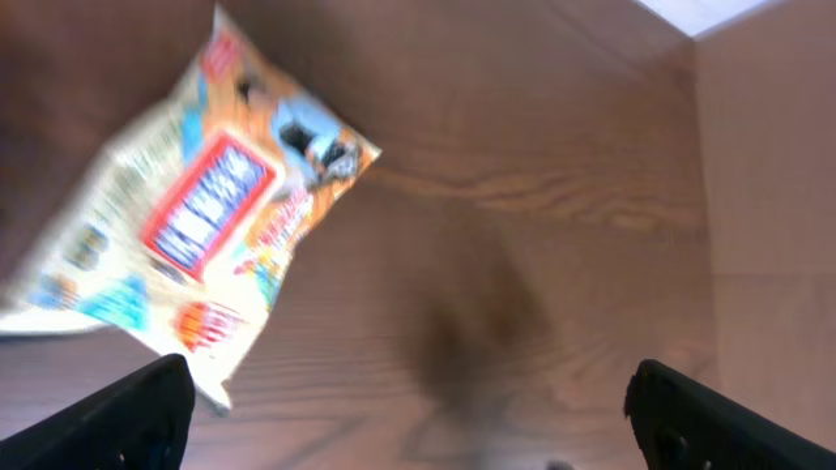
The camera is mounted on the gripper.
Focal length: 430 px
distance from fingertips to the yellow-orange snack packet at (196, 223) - 20.4 cm
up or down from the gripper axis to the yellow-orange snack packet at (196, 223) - down
